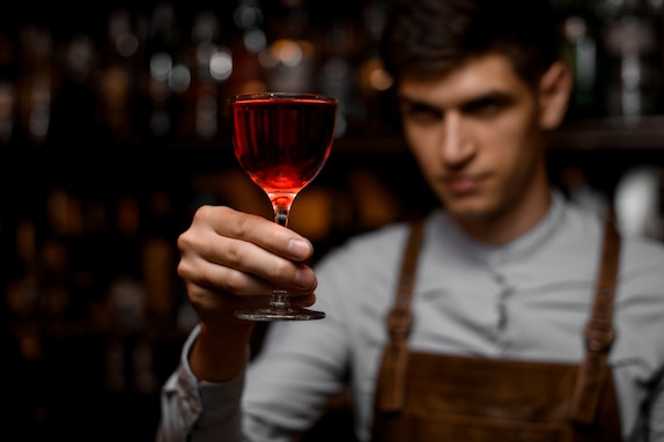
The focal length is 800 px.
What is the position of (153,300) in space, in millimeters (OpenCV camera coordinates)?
(-513, 227, 2302)

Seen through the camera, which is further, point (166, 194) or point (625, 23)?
point (166, 194)

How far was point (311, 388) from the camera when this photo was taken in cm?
146

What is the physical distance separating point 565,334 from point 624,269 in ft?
0.52

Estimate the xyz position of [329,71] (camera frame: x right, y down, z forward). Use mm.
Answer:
(-8, -399, 2135)

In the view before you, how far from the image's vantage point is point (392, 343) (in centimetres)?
146

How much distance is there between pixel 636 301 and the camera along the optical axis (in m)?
1.39

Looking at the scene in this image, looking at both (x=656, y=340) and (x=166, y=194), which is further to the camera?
(x=166, y=194)

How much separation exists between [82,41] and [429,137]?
4.71 ft

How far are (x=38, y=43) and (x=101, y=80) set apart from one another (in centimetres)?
29

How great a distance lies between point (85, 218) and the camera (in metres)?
2.54

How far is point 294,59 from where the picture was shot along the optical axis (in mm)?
2101

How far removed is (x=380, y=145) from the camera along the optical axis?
186cm

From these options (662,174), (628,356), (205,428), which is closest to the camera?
(205,428)

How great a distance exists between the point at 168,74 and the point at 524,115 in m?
1.24

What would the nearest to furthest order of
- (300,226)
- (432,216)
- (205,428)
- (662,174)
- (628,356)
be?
(205,428) → (628,356) → (432,216) → (662,174) → (300,226)

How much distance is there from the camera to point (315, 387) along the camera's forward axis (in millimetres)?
1473

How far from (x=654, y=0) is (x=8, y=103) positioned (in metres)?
1.78

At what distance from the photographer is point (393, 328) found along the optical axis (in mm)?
1462

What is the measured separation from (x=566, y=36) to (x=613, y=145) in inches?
15.1

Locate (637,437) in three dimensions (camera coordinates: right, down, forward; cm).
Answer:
(51, 36, 135)

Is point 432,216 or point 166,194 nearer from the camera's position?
point 432,216

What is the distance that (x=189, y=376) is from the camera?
3.31 feet
